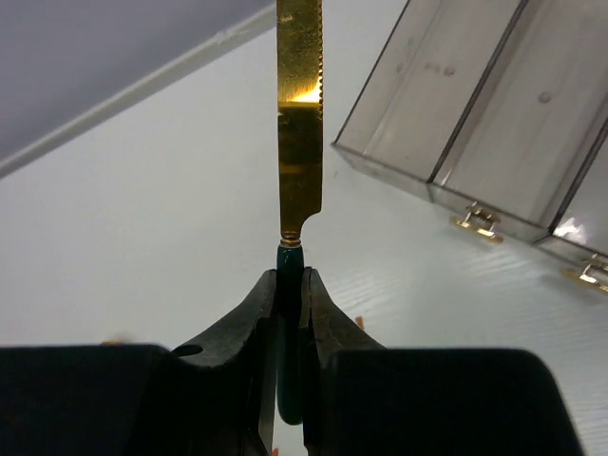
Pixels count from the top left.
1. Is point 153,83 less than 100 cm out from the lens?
Yes
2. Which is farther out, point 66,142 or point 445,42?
Point 66,142
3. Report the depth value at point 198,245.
Approximately 39 cm
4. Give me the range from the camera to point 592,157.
Approximately 28 cm
